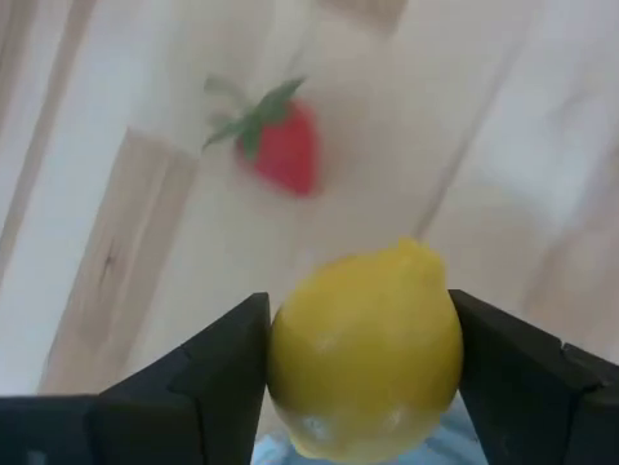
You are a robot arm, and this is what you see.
The camera sees the yellow toy lemon at column 366, row 348 at a depth of 0.08 m.
The distance between the lens and the spot at pixel column 448, row 256 is 0.16 m.
In the comparison between the spot at pixel column 481, row 145 and the spot at pixel column 0, row 154, the closer to the camera is the spot at pixel column 481, row 145.
Comparing the spot at pixel column 351, row 346 with the spot at pixel column 324, row 35, the object at greater depth is the spot at pixel column 324, row 35.
Of the spot at pixel column 615, row 339 and the spot at pixel column 97, row 91, the lower depth value goes to the spot at pixel column 615, row 339.
